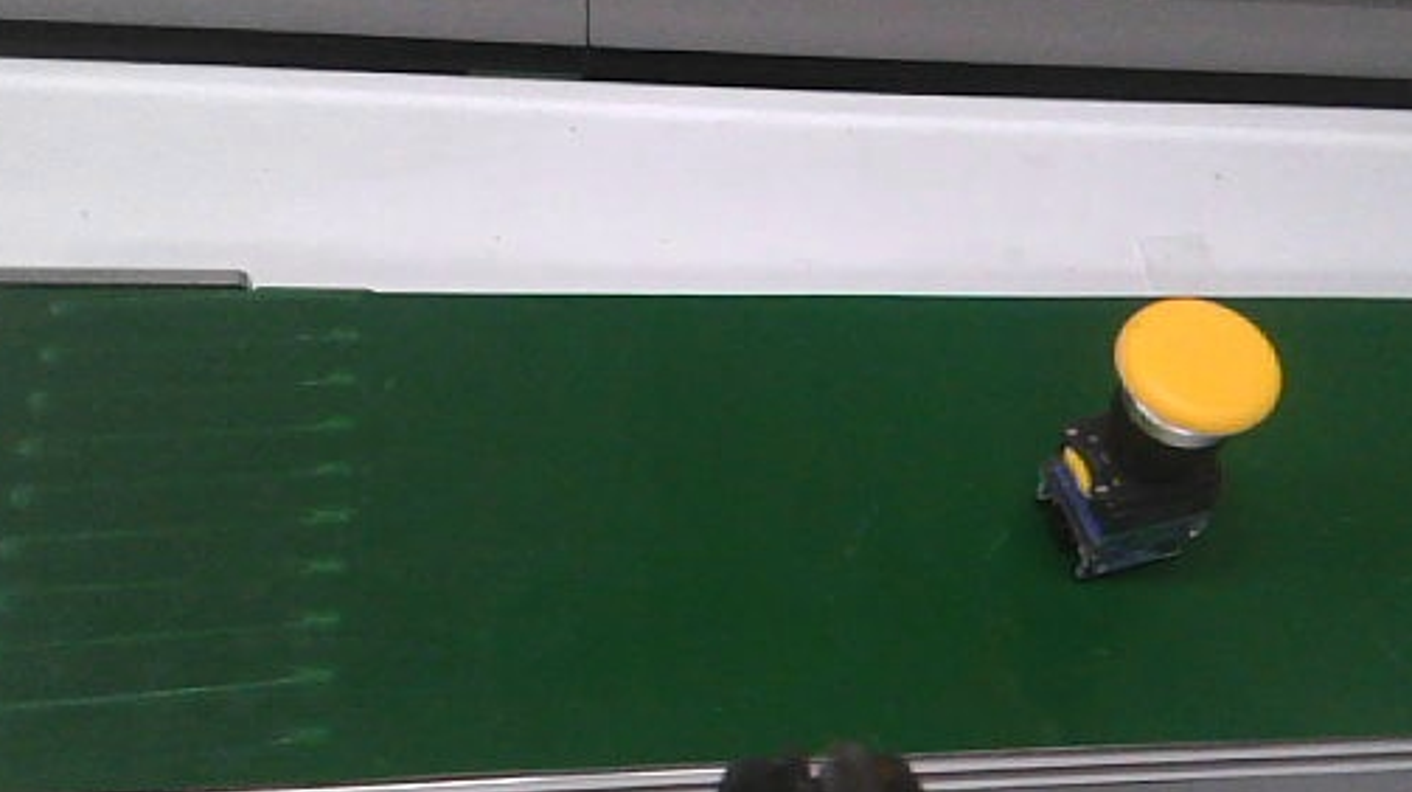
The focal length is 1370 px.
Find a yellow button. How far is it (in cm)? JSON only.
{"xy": [1194, 358], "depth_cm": 32.2}
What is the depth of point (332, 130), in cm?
50.8
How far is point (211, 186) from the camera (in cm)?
48.6
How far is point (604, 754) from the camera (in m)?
0.326
